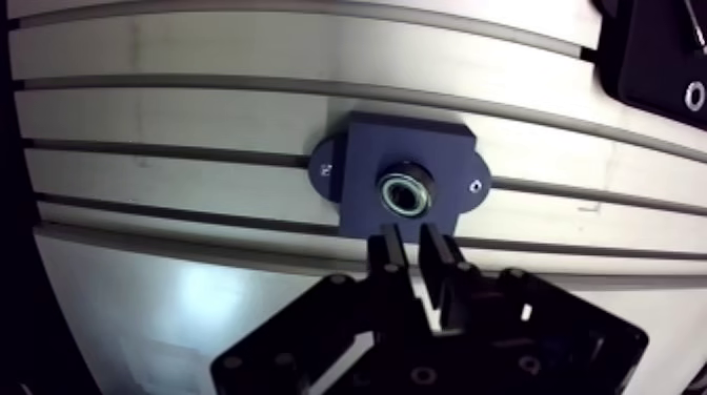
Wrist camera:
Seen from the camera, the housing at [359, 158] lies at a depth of 231 mm.
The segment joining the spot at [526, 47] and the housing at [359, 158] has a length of 127 mm.
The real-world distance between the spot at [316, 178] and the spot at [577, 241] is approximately 211 mm.
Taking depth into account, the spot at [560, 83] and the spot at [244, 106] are 205 mm apart.
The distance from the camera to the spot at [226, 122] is 250 mm.
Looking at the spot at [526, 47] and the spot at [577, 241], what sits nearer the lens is the spot at [526, 47].
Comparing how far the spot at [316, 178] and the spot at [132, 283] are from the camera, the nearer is the spot at [316, 178].
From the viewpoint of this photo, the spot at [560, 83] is 226 mm away.
